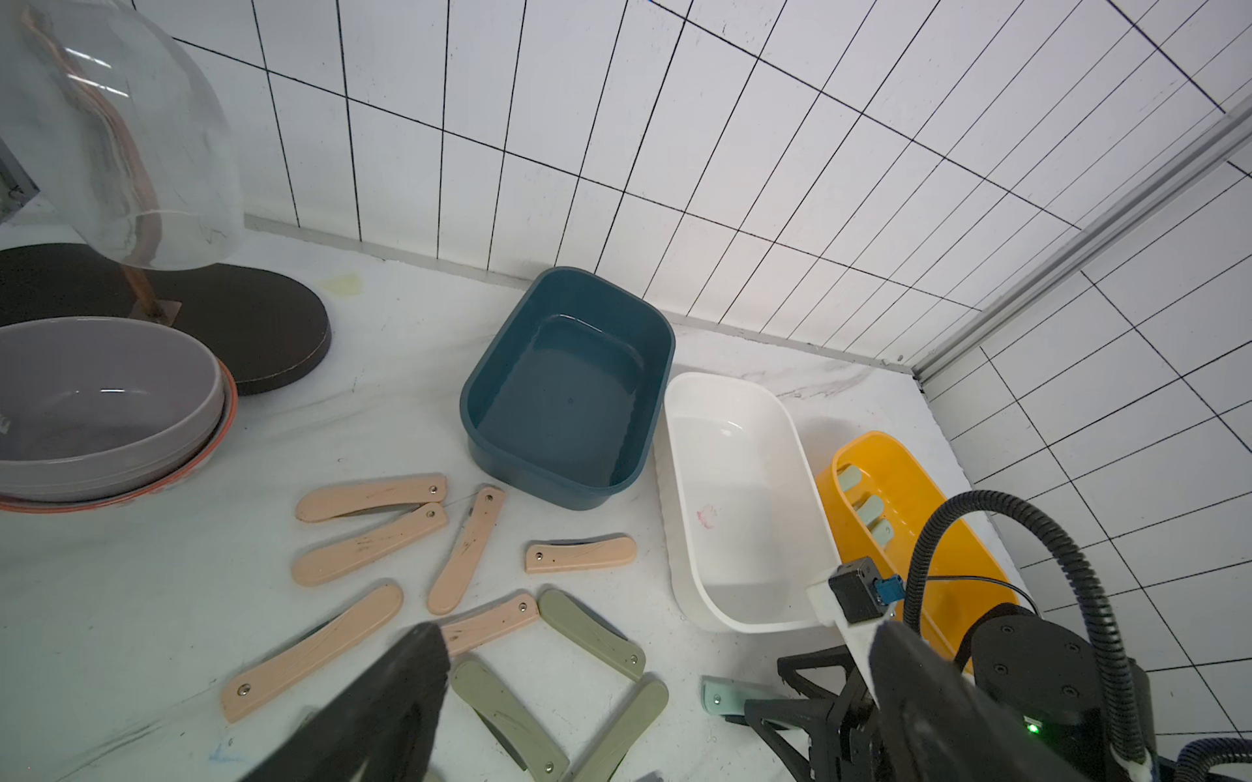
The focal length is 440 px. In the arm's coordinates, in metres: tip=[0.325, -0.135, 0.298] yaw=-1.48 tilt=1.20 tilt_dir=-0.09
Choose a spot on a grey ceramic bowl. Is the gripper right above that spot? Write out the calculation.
Grey ceramic bowl: pixel (150, 419)
Going straight down, the gripper lands at: (473, 737)
Offset right in the picture ≈ -0.244 m
Offset up in the picture ≈ 0.150 m
Picture right, in the arm's axes = (cos(yaw), sin(yaw)) = (cos(-1.48), sin(-1.48)) = (0.091, -0.996)
Picture up, in the arm's axes = (-sin(yaw), cos(yaw)) = (0.996, 0.091)
Move = offset right × picture right + offset up × picture up = -0.244 × (0.091, -0.996) + 0.150 × (0.996, 0.091) = (0.127, 0.257) m
Target = tip + move = (0.325, -0.135) + (0.127, 0.257) = (0.452, 0.122) m
Length of the move = √(0.127² + 0.257²) = 0.287 m
Lined up (within 0.02 m)? 0.287 ≥ 0.02, so no
